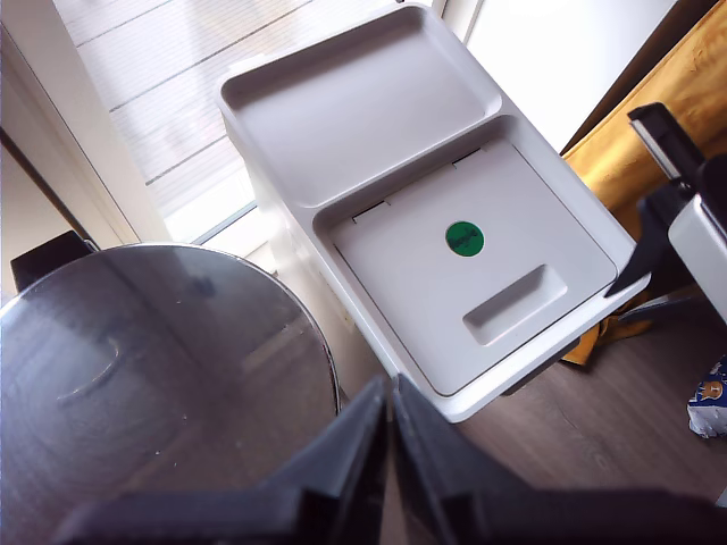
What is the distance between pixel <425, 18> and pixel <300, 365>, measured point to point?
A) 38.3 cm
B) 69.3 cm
A) 38.3 cm
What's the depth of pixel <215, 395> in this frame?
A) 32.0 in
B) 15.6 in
B) 15.6 in
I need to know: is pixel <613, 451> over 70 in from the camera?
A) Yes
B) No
B) No
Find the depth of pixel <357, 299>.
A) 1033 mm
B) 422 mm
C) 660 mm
B) 422 mm
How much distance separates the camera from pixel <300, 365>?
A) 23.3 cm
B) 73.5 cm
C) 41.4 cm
C) 41.4 cm
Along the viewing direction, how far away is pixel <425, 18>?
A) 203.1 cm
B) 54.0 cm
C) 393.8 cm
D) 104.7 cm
B) 54.0 cm
